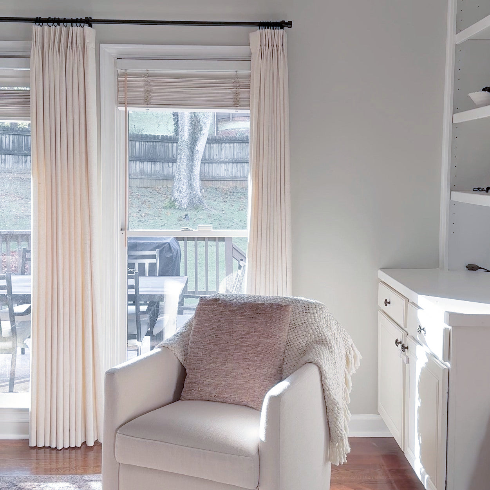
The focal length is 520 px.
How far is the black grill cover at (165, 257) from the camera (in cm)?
295.5
